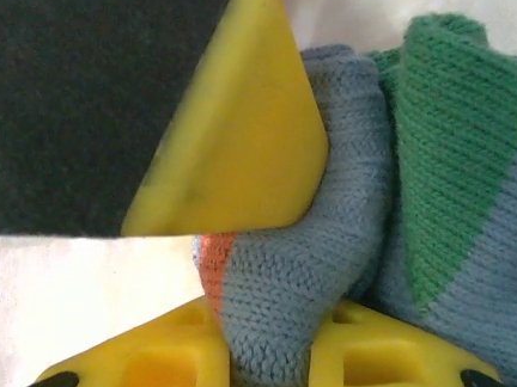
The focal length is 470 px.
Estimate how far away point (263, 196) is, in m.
0.07
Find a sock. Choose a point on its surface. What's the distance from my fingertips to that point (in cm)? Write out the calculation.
Where the fingertips would meet: pixel (259, 322), depth ≈ 9.3 cm
Sock: pixel (273, 282), depth ≈ 6.9 cm
Forward = object depth − fingertip depth = 6.9 − 9.3 = -2.4 cm
Right of the fingertips ≈ 0.2 cm
Down from the fingertips ≈ -1.5 cm
Distance = √(forward² + right² + down²) = √((-2.4)² + 0.2² + (-1.5)²) = 2.8 cm
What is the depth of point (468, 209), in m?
0.07
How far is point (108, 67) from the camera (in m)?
0.05
